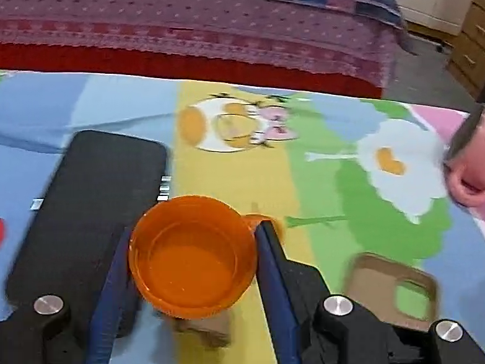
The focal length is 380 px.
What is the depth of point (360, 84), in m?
1.069
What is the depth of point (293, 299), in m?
0.078
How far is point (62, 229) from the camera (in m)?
0.224
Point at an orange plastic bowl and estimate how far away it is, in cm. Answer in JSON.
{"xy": [192, 250], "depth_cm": 11.4}
